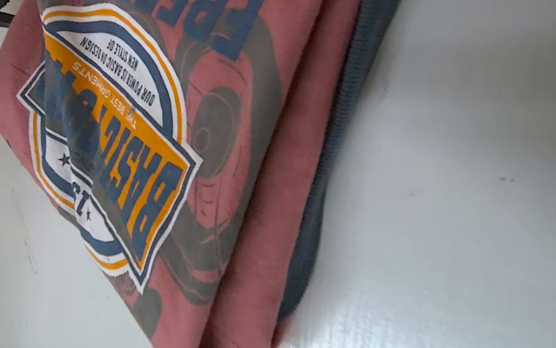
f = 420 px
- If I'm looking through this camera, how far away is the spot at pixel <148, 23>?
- 7.7 in
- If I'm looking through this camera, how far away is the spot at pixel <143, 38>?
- 7.8 in
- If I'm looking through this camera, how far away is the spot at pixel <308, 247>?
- 6.9 in
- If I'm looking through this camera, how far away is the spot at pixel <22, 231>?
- 15.2 in
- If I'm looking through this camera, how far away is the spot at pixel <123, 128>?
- 8.2 in
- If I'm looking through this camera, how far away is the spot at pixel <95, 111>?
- 8.8 in
